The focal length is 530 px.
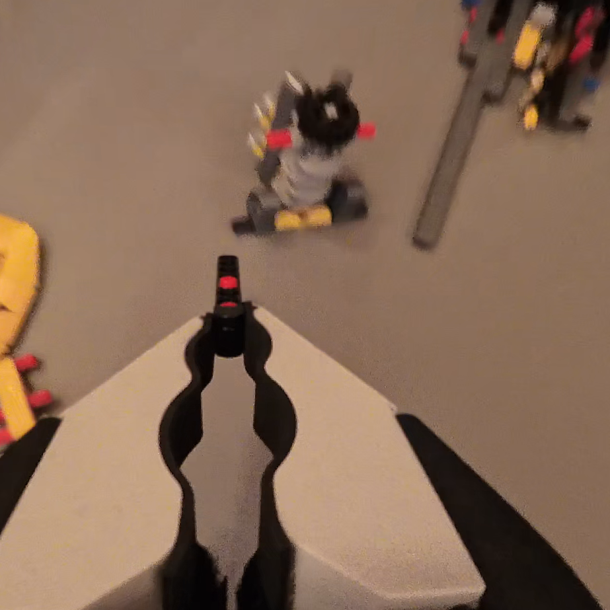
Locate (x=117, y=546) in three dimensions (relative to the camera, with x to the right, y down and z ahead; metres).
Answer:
(-0.026, 0.033, 0.065)

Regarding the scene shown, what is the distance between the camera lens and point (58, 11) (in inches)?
9.53

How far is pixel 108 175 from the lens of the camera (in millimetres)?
220

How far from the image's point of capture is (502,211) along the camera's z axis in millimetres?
263

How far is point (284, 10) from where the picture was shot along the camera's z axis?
273mm

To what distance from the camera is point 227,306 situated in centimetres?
13.8

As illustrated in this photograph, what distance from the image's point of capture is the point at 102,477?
0.08 m

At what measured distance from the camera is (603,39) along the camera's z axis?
300 millimetres

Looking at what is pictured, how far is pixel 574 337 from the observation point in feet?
0.81

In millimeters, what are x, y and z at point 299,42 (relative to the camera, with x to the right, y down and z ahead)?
(-7, -120, 269)

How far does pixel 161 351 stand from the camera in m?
0.11

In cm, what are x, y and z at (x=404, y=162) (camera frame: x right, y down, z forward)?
(4.1, -6.1, 25.9)
